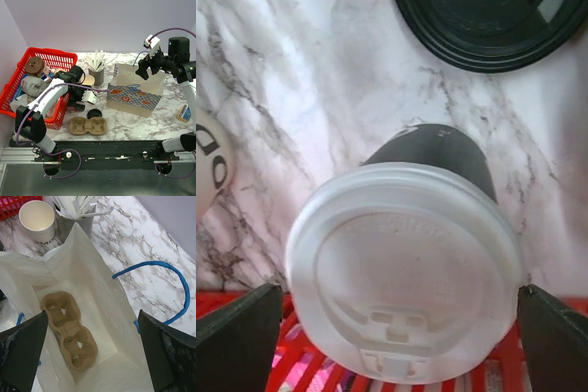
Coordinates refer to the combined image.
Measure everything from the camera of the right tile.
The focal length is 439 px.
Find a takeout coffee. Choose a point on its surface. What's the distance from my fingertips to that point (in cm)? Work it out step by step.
Where the fingertips would meet: at (399, 296), depth ≈ 14.9 cm
Takeout coffee: at (405, 262), depth ≈ 14.6 cm
Ahead = object depth - fingertip depth = 14.6 - 14.9 = -0.3 cm
Right of the fingertips ≈ 0.2 cm
Down from the fingertips ≈ -1.1 cm
Distance = sqrt(ahead^2 + right^2 + down^2) = sqrt((-0.3)^2 + 0.2^2 + (-1.1)^2) = 1.2 cm
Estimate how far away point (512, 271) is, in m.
0.142
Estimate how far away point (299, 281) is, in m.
0.159
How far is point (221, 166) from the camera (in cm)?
25.0
